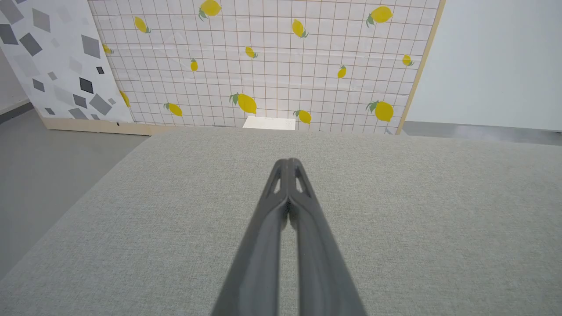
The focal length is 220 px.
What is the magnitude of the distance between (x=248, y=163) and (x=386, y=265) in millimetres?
236

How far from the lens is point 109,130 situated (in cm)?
111.0

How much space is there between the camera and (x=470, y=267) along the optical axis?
21.0cm

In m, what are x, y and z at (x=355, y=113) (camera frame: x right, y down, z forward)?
(0.332, -0.157, 0.935)

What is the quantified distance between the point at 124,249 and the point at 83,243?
0.191ft

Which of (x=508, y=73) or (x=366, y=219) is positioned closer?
(x=366, y=219)

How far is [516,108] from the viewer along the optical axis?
1027 mm

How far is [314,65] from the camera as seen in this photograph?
83.8cm

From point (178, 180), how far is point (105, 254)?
125mm

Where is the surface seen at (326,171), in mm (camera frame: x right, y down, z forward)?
(74, 34, 337)

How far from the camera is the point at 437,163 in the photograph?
0.353 meters

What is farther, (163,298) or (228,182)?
(228,182)

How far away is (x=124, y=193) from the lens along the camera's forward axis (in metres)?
0.310

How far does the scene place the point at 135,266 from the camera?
0.218 meters

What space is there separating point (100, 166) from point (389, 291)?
116.2 cm

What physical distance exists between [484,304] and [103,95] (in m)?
1.358

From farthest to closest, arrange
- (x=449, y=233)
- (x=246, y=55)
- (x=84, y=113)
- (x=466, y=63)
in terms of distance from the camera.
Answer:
(x=84, y=113)
(x=466, y=63)
(x=246, y=55)
(x=449, y=233)

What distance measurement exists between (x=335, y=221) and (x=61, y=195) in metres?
1.070

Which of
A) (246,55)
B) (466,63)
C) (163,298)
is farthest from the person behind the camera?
(466,63)

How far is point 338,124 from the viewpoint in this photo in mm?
973

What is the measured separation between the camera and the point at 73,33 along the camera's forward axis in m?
0.826

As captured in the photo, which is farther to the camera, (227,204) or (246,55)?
(246,55)

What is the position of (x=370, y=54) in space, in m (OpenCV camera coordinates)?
(0.342, -0.358, 0.798)
